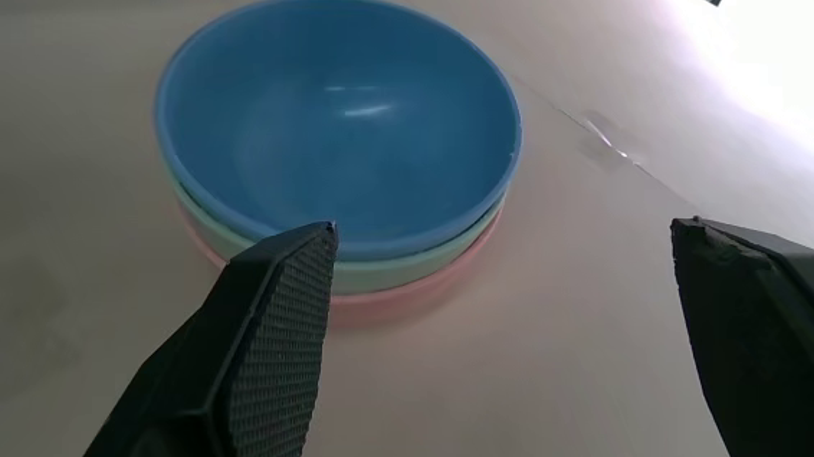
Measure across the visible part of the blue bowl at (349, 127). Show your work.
True size ≈ 13.7 cm
Edges: (160, 85), (516, 165)
Size in the image = √((516 − 160)² + (165 − 85)²) = 365 px
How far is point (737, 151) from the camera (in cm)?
42.6
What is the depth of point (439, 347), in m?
0.24
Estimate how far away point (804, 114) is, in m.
0.51
